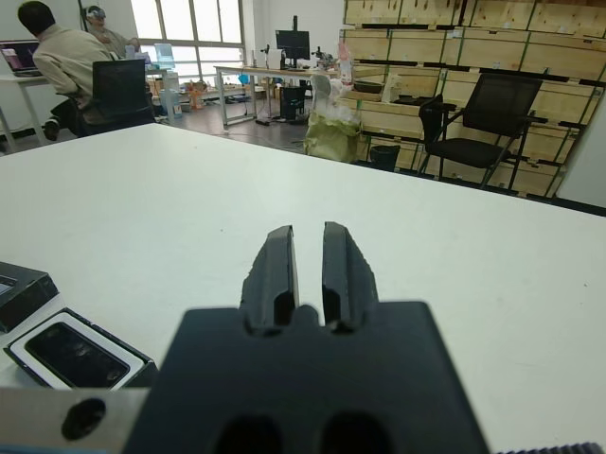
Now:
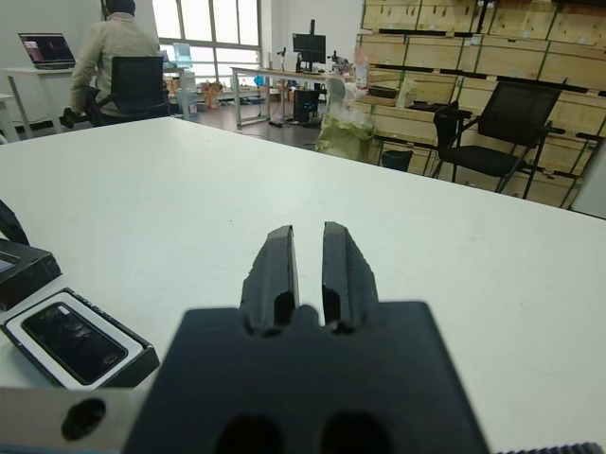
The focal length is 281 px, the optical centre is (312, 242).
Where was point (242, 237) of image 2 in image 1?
[234, 246]
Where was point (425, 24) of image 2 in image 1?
[407, 17]
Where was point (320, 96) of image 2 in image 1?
[306, 93]
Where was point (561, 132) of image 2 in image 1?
[543, 122]
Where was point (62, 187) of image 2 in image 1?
[51, 203]
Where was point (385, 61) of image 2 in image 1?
[369, 55]
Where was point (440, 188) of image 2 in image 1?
[426, 186]
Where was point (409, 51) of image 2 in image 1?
[392, 45]
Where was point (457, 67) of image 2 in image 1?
[441, 60]
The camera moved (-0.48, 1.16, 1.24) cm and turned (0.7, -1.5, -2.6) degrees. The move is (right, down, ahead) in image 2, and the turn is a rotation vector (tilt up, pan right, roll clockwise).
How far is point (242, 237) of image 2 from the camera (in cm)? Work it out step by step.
Same point in image 1: (234, 246)
Lens distortion: small
Without the rotation = (234, 246) rotated by (-0.7, 1.5, 2.6) degrees = (242, 246)
Disparity in y = 246 - 237 = 9 px, too small to triangulate
Depth by eye ≈ 34.3 cm
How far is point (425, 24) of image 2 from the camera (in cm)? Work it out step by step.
Same point in image 1: (407, 17)
Lens distortion: small
Without the rotation = (407, 17) rotated by (-0.7, 1.5, 2.6) degrees = (424, 25)
Disparity in x = 424 - 425 = -1 px, too small to triangulate
Depth by eye ≈ 240.6 cm
